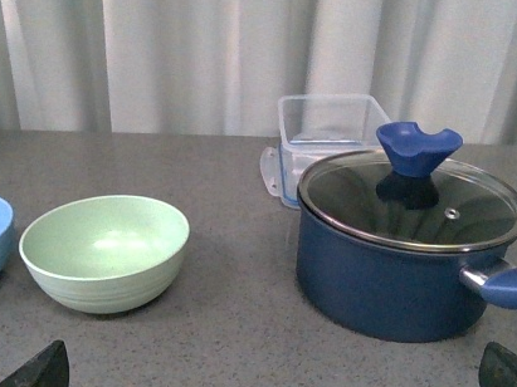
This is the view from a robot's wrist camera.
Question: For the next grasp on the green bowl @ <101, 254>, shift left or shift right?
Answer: left

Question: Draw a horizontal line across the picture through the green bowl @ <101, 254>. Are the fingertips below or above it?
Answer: below

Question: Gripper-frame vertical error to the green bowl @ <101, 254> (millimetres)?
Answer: down by 170

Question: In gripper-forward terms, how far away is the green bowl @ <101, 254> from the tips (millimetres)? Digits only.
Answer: 315

